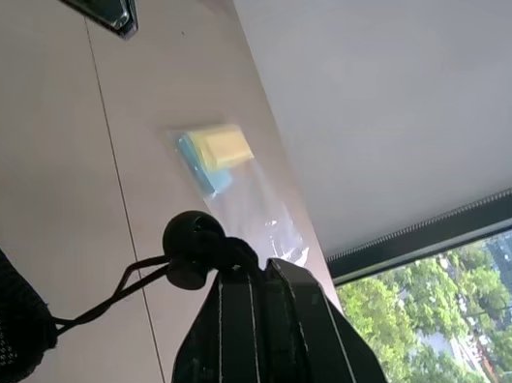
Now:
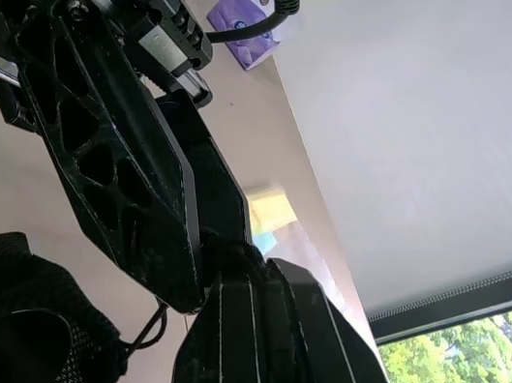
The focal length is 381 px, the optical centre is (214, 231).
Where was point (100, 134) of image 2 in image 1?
moved
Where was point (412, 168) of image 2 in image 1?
[370, 109]
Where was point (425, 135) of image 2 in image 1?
[383, 75]
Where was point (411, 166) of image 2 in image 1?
[369, 107]
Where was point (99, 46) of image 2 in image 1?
moved
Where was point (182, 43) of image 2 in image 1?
moved
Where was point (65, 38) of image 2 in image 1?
moved
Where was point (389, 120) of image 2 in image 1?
[348, 59]
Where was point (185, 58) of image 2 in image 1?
out of view
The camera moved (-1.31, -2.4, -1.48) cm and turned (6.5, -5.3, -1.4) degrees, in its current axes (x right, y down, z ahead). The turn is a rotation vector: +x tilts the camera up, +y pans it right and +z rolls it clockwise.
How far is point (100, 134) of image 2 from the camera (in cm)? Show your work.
Match in image 1: it moved, so can't triangulate
Depth ≈ 8.6 cm
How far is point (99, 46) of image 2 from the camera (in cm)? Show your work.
Match in image 1: it moved, so can't triangulate
Depth ≈ 8.7 cm
